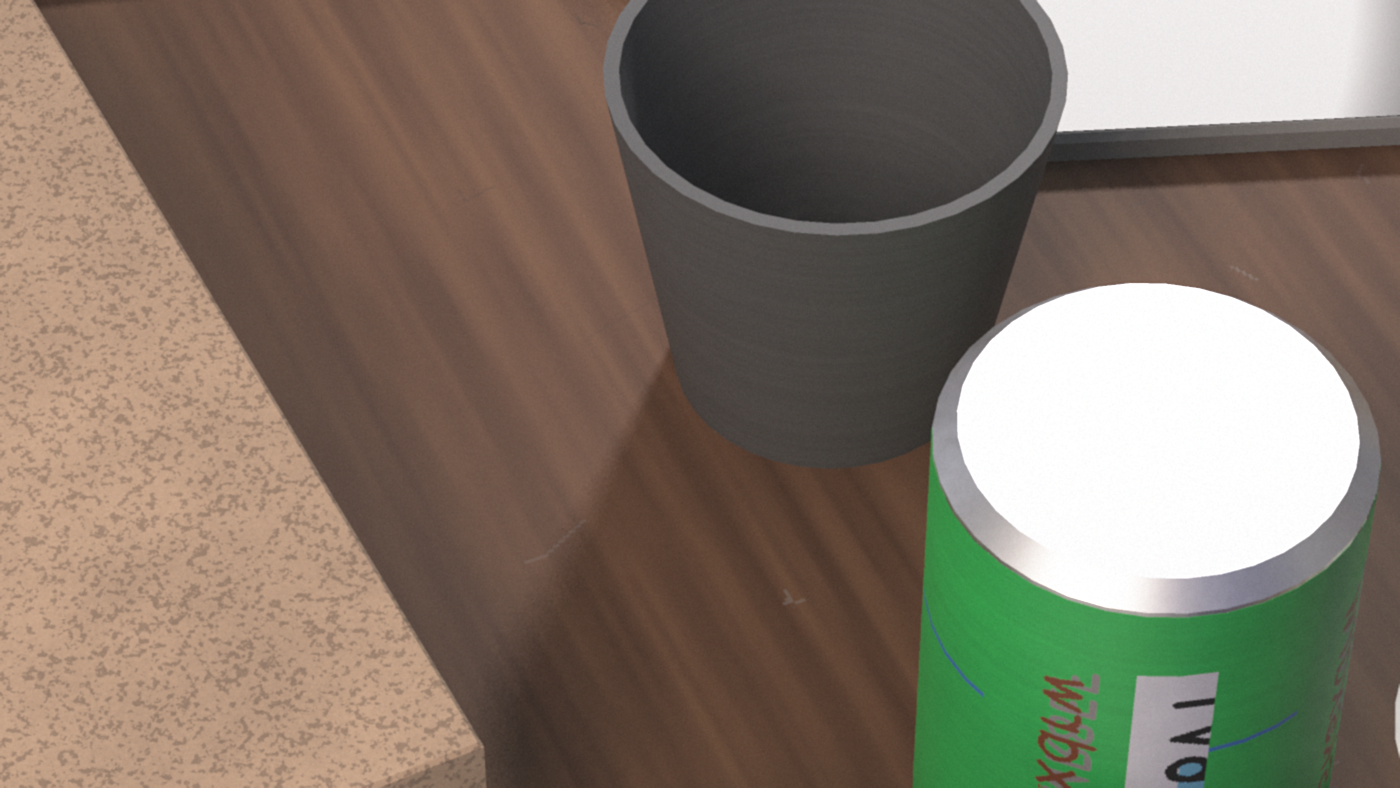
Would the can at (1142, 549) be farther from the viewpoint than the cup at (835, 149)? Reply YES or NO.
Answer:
NO
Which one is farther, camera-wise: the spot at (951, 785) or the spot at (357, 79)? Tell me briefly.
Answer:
Looks like the spot at (357, 79).
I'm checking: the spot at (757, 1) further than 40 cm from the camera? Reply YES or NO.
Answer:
YES
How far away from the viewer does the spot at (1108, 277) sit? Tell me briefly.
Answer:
It's 91.8 cm away.
